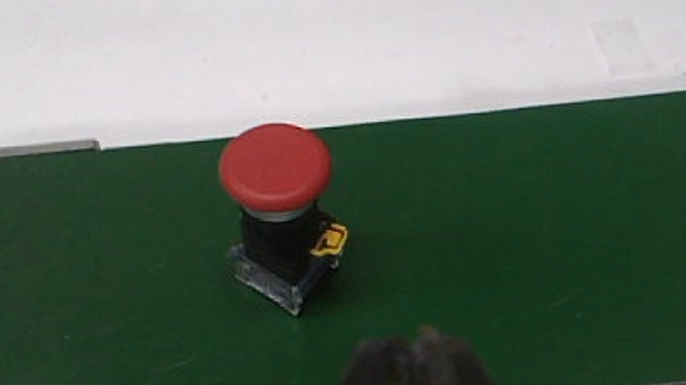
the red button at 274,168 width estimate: 3.8 cm.
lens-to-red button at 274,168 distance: 29.7 cm.
